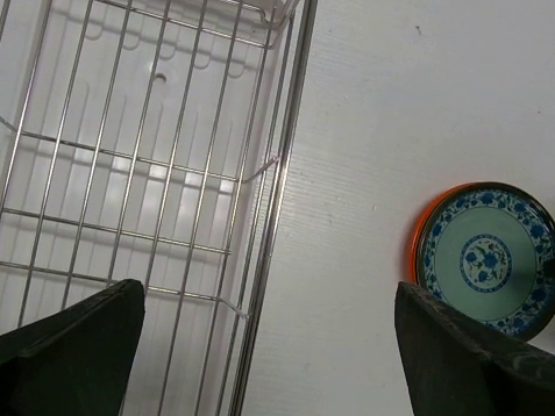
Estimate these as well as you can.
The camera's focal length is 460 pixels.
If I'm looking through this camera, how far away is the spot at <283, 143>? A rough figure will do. about 10 inches
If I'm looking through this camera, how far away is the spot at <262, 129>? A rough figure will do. about 15 inches
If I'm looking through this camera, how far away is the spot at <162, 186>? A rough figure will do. about 14 inches
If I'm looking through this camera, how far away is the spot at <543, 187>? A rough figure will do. about 18 inches
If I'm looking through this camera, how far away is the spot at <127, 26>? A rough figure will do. about 14 inches
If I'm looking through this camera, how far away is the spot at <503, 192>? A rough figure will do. about 16 inches
